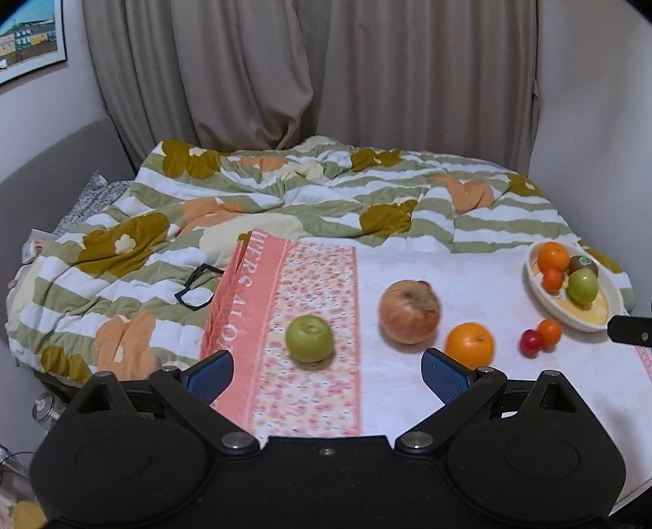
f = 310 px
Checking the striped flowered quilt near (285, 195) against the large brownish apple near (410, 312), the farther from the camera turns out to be the striped flowered quilt.
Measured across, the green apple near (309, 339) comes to 5 centimeters.
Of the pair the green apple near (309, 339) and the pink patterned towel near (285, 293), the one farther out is the pink patterned towel.
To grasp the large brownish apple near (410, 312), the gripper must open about 7 centimeters.
